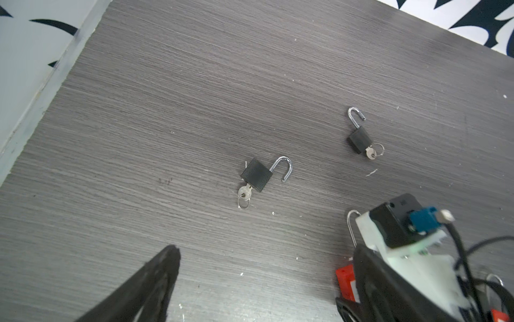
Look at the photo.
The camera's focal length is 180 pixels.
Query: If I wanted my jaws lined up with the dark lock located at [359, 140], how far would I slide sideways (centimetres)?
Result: right: 14.4 cm
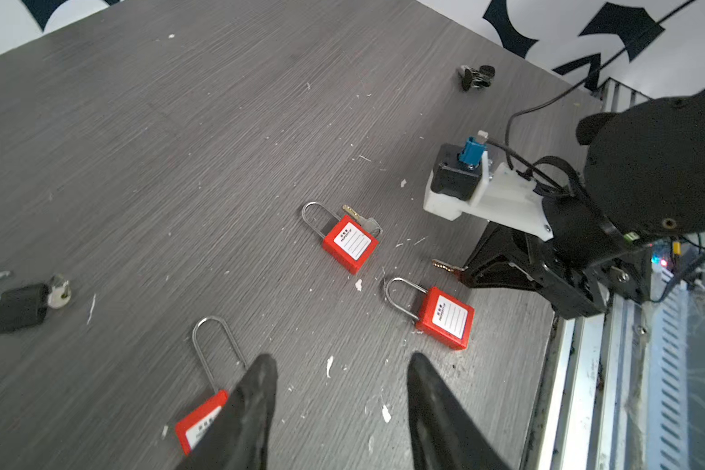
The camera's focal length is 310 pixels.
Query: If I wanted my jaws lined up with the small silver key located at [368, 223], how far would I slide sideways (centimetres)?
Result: right: 3.8 cm
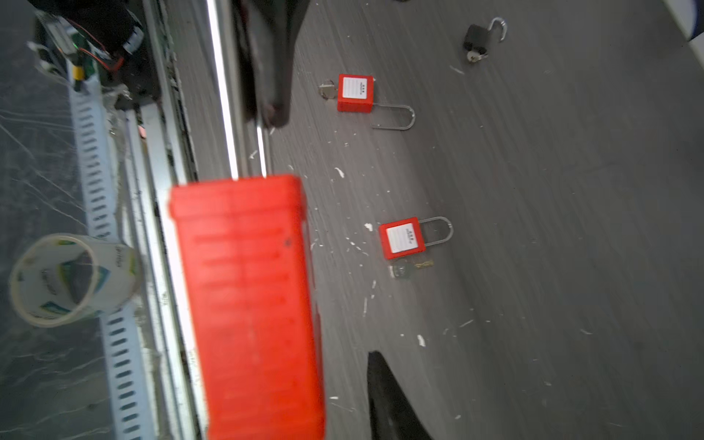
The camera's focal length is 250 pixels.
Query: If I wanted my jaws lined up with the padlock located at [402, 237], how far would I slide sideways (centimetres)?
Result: right: 7.8 cm
